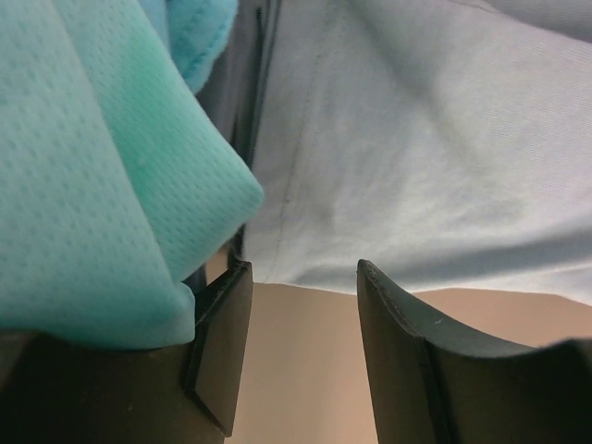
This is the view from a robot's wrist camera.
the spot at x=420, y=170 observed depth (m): 0.160
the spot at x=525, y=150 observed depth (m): 0.156
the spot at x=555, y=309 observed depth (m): 0.206
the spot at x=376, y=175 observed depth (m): 0.160
